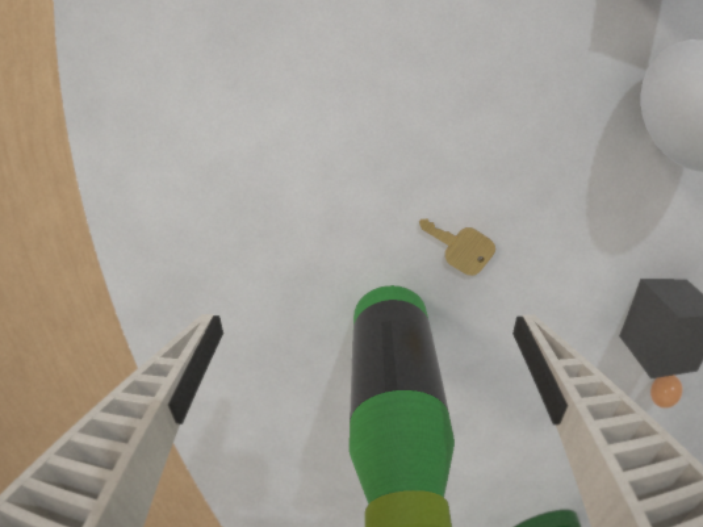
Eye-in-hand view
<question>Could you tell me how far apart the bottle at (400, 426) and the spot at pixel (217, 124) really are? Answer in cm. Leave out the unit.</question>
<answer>16.1</answer>
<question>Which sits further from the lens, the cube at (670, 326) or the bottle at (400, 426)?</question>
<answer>cube</answer>
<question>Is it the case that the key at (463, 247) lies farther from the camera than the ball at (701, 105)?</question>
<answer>Yep.</answer>
